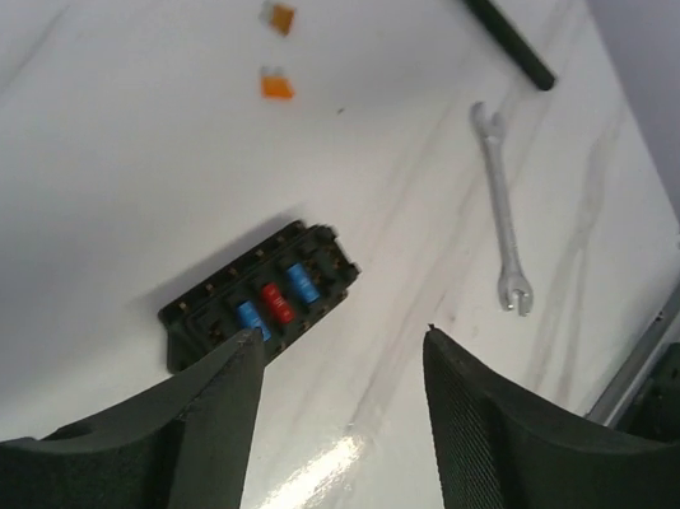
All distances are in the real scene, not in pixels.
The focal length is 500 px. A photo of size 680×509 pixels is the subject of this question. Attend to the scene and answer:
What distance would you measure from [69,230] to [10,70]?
75 millimetres

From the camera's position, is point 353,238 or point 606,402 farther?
point 606,402

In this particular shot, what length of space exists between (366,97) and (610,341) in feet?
1.033

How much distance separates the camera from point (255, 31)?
0.988ft

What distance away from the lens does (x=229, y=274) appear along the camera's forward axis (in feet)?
0.799

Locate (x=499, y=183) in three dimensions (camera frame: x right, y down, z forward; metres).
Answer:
(0.127, -0.056, 0.398)

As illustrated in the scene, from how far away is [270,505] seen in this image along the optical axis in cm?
24.0

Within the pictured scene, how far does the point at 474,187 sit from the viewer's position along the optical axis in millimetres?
385

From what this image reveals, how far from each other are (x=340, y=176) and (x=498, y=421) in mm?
246

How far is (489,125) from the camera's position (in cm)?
40.8

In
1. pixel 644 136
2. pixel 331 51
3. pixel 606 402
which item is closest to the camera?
pixel 331 51

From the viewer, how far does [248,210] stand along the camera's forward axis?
0.271 m

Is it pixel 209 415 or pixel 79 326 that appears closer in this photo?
pixel 209 415

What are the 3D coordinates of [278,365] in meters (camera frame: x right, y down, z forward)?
(-0.032, 0.059, 0.260)

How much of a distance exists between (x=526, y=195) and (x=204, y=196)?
0.282 m

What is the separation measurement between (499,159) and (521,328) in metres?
0.136

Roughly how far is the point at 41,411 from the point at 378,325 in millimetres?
180

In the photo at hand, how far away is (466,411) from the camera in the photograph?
97 millimetres

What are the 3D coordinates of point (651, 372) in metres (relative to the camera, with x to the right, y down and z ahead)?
(0.303, 0.115, 0.475)

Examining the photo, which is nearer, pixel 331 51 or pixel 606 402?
pixel 331 51

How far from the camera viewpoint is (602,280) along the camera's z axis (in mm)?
462

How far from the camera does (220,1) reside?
29.2 cm

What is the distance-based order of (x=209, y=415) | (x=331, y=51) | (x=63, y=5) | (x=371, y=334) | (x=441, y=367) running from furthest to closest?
(x=331, y=51) → (x=371, y=334) → (x=63, y=5) → (x=441, y=367) → (x=209, y=415)
